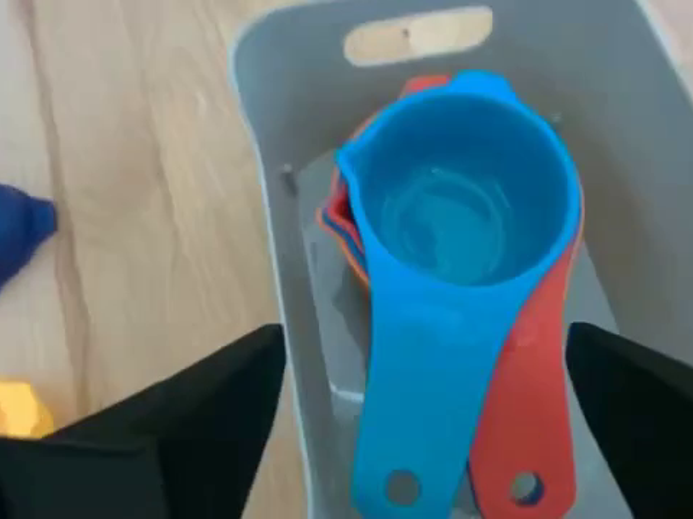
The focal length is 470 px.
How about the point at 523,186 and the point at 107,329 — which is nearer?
the point at 523,186

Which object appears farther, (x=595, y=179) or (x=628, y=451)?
(x=595, y=179)

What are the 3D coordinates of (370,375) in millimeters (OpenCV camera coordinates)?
(7, 31, 123)

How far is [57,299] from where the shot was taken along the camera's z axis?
0.208m

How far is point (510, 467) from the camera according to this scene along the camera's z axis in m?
0.123

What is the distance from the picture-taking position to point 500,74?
0.185 metres

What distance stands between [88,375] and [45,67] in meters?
0.168

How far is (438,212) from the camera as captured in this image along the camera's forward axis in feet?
0.505

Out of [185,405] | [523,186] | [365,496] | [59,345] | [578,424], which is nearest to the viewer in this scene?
[185,405]

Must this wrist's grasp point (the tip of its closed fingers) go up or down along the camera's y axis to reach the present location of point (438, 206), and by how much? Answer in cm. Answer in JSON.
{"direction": "up", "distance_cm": 3.7}

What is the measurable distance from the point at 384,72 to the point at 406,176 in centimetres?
5.5

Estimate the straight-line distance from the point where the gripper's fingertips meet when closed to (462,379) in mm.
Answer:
22

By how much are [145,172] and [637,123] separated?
0.212 meters

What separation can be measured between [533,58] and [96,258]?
0.203 metres

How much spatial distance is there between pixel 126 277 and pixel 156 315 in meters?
0.023

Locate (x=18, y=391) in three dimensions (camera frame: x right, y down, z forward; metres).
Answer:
(-0.109, 0.044, 0.162)

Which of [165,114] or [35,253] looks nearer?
[35,253]

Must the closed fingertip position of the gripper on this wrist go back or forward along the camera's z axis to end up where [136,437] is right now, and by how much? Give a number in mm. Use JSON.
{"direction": "back", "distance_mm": 49}

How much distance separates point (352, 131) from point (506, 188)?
0.085 m

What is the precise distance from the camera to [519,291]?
124mm

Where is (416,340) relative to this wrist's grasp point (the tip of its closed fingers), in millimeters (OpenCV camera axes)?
(0, 2, 15)

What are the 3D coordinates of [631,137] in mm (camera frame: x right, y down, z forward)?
(105, -45, 164)

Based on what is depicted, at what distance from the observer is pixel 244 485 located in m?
0.086

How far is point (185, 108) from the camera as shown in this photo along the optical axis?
241mm

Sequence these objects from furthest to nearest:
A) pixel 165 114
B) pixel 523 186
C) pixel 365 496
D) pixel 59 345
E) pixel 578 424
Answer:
pixel 165 114 > pixel 59 345 > pixel 578 424 > pixel 523 186 > pixel 365 496

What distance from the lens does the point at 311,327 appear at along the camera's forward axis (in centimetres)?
17.6

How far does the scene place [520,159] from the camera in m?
0.147
